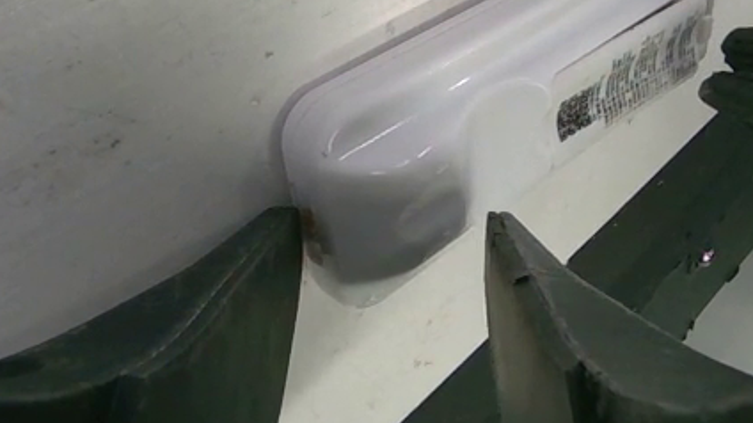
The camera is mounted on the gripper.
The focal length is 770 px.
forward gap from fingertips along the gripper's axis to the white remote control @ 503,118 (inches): 0.8
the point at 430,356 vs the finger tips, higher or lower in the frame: lower
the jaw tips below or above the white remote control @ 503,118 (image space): below
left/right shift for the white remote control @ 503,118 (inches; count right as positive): 0.9
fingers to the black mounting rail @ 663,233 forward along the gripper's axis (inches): 3.2
